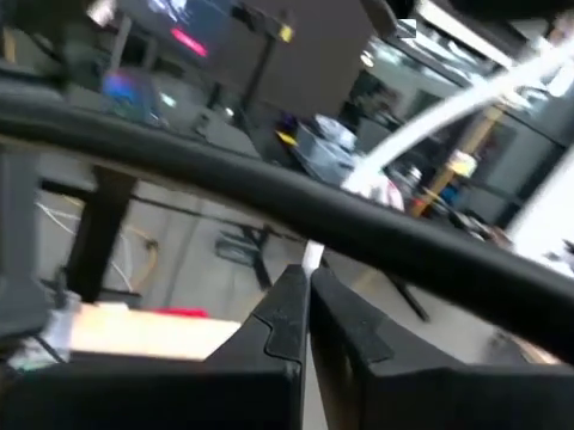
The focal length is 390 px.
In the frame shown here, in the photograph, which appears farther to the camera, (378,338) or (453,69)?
(453,69)

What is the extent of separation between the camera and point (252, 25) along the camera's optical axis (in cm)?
107.1

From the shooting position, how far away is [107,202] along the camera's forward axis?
2.637ft

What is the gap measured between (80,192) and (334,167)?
1.573m

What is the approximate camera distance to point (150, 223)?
2.427m

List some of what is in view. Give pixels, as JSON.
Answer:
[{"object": "white cable", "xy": [313, 253]}]

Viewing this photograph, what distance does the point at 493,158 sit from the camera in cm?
468.9

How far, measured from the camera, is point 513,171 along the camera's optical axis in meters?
4.858

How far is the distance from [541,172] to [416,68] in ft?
8.067

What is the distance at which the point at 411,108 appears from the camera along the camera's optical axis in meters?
3.870

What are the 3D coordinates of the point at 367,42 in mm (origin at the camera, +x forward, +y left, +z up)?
(3215, -664, 1429)

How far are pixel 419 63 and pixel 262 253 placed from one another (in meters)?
2.404

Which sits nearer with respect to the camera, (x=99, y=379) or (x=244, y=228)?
(x=99, y=379)

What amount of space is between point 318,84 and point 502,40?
68.81 inches

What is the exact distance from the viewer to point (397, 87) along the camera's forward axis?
374.9cm

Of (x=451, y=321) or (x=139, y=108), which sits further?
(x=451, y=321)

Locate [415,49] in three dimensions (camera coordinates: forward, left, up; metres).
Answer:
(3.589, -1.178, 1.523)

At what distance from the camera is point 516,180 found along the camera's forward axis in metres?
4.928
